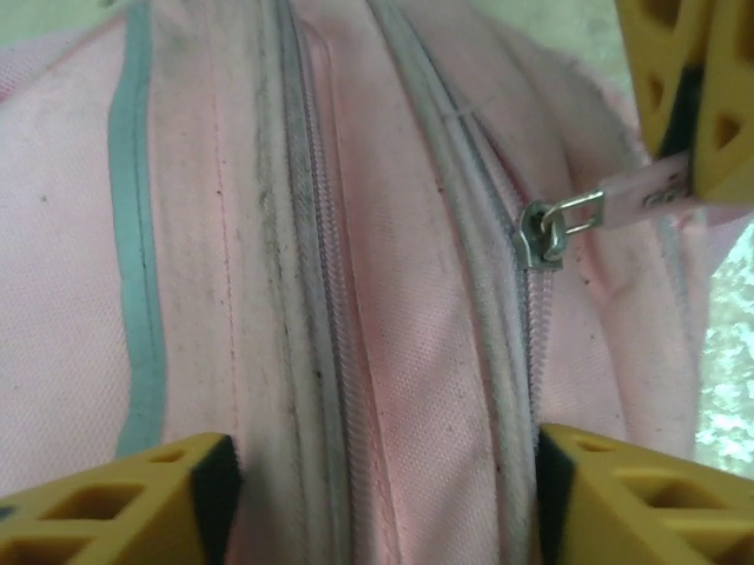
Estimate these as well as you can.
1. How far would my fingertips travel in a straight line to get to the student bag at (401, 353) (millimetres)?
roughly 21 mm
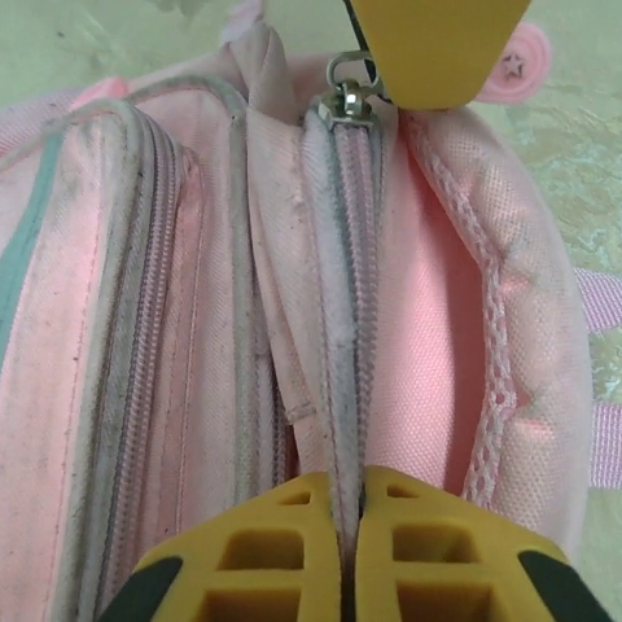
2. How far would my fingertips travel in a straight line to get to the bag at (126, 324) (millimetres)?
roughly 66 mm
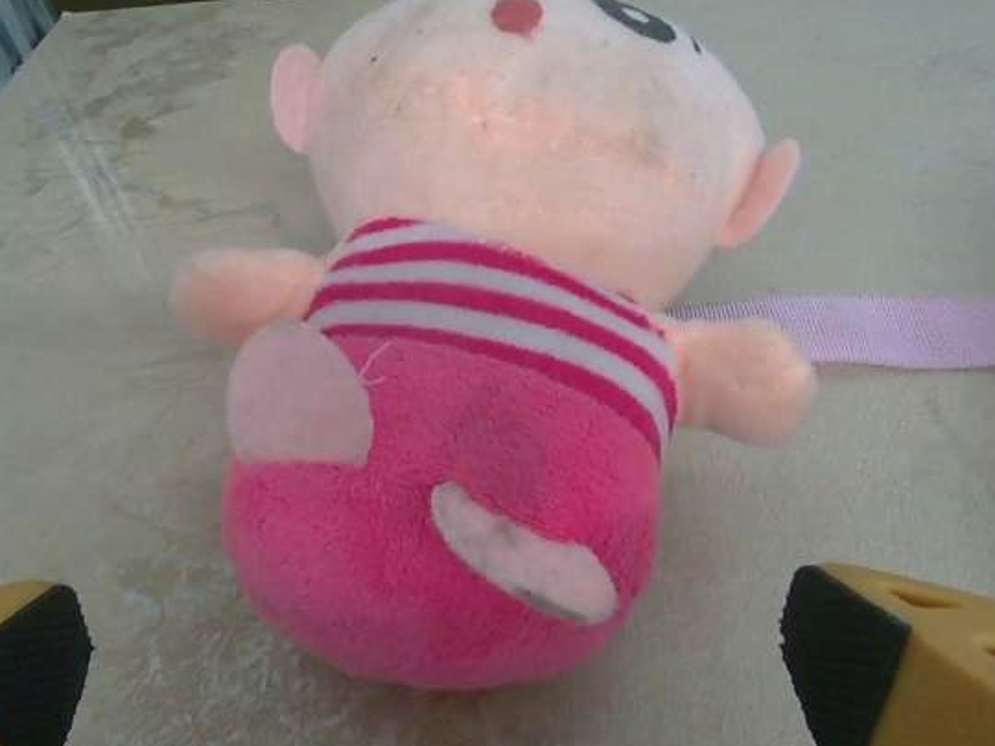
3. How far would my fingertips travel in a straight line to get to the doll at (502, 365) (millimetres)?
roughly 46 mm
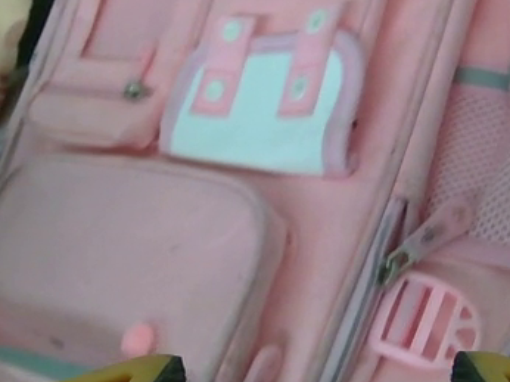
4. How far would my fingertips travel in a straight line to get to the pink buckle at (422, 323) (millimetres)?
roughly 126 mm
